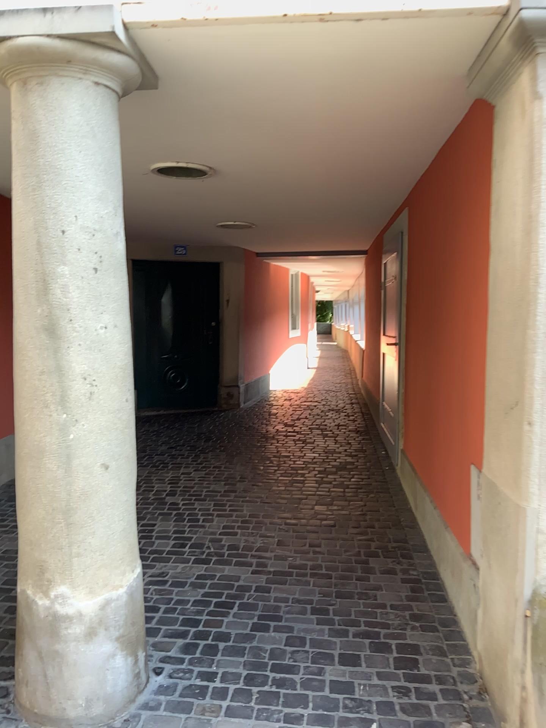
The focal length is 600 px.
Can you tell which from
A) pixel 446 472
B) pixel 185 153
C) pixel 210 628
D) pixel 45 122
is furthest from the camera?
pixel 185 153

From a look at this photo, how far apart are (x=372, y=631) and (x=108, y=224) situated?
1.92 m

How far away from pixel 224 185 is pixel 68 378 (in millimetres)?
2500

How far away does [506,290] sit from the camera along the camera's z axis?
1944 millimetres

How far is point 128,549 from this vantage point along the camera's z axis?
6.82 ft

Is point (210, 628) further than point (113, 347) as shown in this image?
Yes

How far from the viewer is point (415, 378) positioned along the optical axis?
4094mm

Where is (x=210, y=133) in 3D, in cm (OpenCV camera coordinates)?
(-30, -108, 286)

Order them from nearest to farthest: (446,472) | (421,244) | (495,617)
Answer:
(495,617), (446,472), (421,244)

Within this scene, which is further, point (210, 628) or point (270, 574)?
point (270, 574)

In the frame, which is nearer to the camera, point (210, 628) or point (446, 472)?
point (210, 628)

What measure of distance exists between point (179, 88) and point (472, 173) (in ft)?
3.99

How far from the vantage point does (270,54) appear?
2.00m

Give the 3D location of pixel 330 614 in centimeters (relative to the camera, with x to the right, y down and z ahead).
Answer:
(25, 111, 266)

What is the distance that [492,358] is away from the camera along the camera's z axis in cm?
204

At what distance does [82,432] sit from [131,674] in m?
0.87

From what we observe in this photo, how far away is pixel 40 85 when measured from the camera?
72.8 inches

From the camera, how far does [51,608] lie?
77.2 inches

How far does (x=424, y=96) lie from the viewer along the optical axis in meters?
2.39

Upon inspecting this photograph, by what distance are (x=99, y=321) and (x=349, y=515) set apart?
8.07 ft

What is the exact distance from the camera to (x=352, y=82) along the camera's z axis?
225cm

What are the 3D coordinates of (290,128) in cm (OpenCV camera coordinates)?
(7, -108, 278)

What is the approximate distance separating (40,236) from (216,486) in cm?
286
